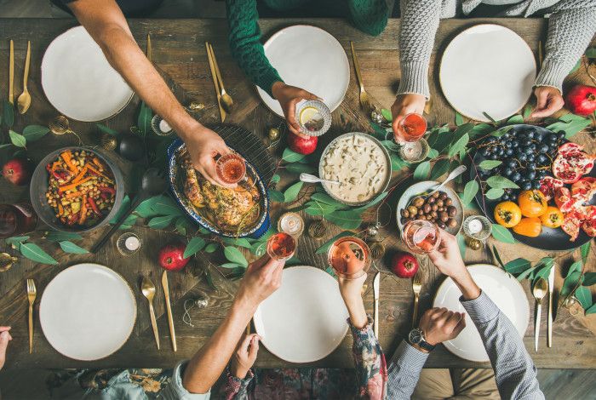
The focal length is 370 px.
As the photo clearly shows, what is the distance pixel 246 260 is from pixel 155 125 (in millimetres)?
582

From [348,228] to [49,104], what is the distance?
1.18 m

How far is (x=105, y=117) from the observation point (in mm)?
1325

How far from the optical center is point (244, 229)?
1133 millimetres

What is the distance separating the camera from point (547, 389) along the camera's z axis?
2.36 m

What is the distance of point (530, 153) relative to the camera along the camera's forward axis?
1281 millimetres

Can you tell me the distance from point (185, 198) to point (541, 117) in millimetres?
1300

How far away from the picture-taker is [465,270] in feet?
4.07

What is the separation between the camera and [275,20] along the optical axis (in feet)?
4.53

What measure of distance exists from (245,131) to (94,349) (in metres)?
0.93

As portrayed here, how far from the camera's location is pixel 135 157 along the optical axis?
1.29 m

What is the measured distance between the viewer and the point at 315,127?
124cm

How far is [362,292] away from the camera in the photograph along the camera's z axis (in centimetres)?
133

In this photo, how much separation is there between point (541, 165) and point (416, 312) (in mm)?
685

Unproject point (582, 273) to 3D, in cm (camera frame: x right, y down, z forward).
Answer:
(104, 27, 135)

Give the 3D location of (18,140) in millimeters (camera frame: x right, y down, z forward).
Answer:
(-973, -209, 1282)

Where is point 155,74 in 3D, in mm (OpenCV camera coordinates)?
(-434, -382, 1121)

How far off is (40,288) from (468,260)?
5.07 ft
